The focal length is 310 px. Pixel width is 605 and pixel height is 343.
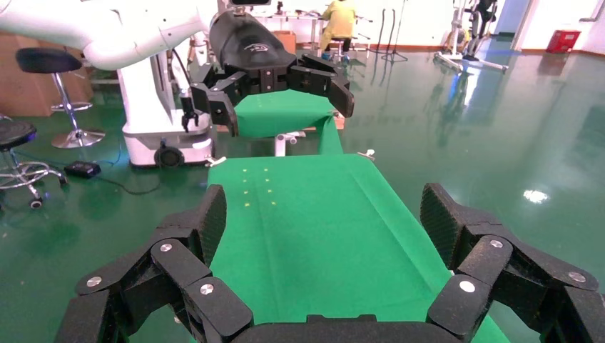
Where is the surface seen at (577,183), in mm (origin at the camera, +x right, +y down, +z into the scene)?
(1563, 47, 1764)

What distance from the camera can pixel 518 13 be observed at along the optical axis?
14.936 feet

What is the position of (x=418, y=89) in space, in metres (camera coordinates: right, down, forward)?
(1.131, -0.847, 3.082)

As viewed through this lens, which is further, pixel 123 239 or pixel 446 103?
pixel 446 103

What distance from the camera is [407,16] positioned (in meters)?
4.196

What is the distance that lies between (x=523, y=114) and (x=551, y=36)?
9.835 ft

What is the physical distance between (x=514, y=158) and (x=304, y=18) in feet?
9.570

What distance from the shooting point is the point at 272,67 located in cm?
29.8

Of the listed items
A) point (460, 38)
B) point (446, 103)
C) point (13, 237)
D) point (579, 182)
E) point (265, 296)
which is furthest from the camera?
point (460, 38)

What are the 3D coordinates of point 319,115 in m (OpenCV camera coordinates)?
(0.066, -0.257, 1.345)

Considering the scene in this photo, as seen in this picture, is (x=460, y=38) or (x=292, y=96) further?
(x=460, y=38)

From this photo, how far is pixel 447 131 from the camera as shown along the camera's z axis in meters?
2.322

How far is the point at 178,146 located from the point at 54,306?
0.938 m

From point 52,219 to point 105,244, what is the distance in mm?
336

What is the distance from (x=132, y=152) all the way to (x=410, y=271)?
1.581m

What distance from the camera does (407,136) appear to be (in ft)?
7.325

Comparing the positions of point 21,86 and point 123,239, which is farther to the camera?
point 21,86

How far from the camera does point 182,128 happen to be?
1.702 metres

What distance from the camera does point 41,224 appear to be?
1341 millimetres

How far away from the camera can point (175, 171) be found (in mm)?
1708

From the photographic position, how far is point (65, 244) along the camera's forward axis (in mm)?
1252

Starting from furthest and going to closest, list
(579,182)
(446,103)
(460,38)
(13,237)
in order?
(460,38), (446,103), (579,182), (13,237)

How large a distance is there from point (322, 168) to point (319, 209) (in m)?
0.216
